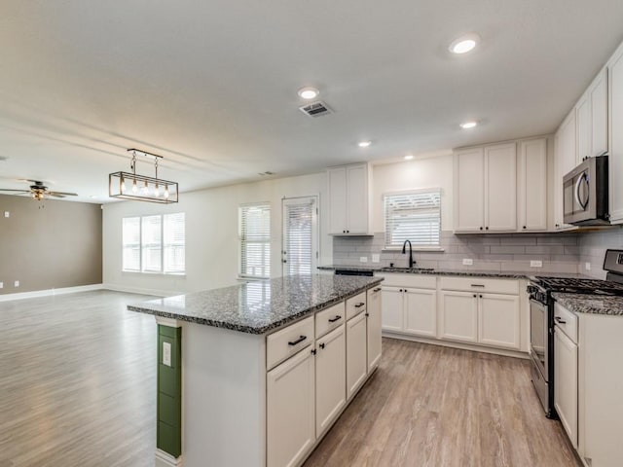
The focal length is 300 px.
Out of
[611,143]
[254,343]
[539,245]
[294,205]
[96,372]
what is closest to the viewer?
[254,343]

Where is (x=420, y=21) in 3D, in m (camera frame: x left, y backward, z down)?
(-0.61, -1.68, -1.18)

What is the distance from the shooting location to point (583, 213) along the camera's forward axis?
2270 mm

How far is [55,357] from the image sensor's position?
3.54m

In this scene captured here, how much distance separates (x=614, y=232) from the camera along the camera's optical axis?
2.75 metres

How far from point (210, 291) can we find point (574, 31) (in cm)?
295

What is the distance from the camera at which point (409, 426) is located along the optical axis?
7.25 feet

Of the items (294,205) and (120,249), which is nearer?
(294,205)

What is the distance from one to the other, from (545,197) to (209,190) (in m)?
6.09

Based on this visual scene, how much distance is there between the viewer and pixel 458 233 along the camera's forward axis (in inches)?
159

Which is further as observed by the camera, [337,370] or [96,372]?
[96,372]

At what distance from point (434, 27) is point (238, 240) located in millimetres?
5413

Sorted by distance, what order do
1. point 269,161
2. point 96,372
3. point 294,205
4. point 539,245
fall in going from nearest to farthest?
point 96,372
point 539,245
point 269,161
point 294,205

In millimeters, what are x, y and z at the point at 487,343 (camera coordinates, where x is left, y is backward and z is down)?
(-2099, -3598, 1320)

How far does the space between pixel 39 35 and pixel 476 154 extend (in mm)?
4276

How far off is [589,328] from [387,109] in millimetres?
2214

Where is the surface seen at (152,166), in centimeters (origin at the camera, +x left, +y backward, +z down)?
(253, -478, -106)

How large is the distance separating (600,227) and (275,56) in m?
3.07

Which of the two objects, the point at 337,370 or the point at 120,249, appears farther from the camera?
the point at 120,249

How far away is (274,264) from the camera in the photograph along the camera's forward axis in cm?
593

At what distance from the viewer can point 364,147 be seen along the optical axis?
3.95 m

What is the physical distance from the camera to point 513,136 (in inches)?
141

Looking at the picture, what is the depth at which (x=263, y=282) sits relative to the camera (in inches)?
119
